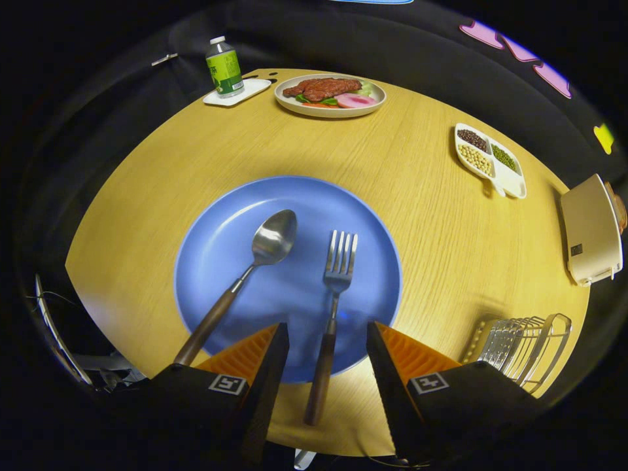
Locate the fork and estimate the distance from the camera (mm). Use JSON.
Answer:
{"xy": [331, 307], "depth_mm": 176}

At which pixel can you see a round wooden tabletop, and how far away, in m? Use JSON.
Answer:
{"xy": [430, 216], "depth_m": 0.224}

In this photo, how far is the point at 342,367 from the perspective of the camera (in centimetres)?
13.5

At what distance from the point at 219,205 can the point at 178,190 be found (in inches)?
4.31

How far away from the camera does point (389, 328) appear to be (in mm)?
125

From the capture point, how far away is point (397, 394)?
0.062 meters

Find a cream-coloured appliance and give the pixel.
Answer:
(591, 229)

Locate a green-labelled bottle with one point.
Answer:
[224, 65]

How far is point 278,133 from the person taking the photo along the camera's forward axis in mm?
286

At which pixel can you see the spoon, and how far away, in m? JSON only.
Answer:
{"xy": [248, 275], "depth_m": 0.192}

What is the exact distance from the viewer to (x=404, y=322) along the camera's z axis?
17.8 centimetres

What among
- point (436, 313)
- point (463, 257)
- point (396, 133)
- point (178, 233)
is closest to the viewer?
point (436, 313)

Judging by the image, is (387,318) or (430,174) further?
(430,174)

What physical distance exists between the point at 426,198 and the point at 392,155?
0.086 m

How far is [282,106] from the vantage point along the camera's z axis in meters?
0.323

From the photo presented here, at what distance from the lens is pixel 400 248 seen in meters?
0.209

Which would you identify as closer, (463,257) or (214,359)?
(214,359)

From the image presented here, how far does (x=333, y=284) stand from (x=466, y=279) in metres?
0.152

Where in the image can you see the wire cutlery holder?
(523,347)

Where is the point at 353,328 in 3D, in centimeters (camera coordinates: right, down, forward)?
(3.4, 9.4, 17.0)

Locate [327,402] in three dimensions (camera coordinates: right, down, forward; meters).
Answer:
(0.008, 0.185, 0.146)

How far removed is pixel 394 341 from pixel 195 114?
53.7 centimetres

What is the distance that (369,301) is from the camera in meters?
0.181
